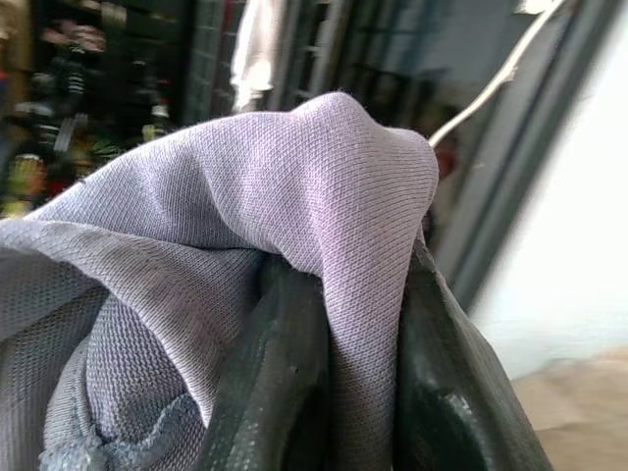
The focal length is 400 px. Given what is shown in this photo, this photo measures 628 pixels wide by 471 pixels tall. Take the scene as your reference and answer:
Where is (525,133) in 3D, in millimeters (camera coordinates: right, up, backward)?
(340, 153, -633)

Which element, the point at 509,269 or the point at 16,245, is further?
the point at 509,269

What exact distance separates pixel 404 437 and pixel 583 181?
27.12 inches

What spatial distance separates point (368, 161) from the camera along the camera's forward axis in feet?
0.218

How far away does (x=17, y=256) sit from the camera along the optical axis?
7.8 centimetres

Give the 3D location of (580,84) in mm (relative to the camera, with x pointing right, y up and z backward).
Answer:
(402, 217, -594)

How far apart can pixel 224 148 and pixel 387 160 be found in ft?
0.108

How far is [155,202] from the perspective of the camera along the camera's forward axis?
0.277 ft

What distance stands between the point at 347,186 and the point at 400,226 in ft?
0.036

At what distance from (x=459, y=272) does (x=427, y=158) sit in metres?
0.697

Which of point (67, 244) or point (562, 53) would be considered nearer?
point (67, 244)

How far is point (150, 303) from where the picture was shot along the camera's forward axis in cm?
7.1

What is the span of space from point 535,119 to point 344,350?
0.687m

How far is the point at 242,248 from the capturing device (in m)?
0.090

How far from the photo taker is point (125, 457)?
0.073 metres

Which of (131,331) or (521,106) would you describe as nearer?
(131,331)

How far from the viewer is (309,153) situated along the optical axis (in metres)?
0.069

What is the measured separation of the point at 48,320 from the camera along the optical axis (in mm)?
85

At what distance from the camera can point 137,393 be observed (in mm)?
74

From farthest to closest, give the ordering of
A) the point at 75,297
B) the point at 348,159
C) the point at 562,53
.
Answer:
the point at 562,53, the point at 75,297, the point at 348,159

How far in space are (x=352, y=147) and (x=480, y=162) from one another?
2.336 ft

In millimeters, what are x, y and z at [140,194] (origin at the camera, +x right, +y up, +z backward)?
(-37, 7, -85)

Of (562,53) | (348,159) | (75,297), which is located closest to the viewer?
(348,159)
